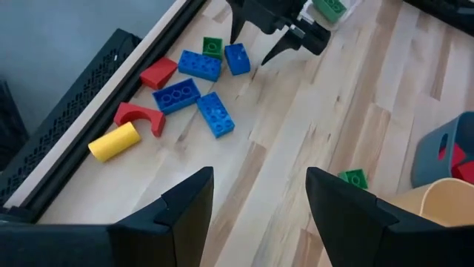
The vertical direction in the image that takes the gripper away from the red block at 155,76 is down.
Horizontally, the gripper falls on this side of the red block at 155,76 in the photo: right
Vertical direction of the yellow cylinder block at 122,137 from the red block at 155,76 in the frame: down
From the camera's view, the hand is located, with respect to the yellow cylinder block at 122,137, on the right.
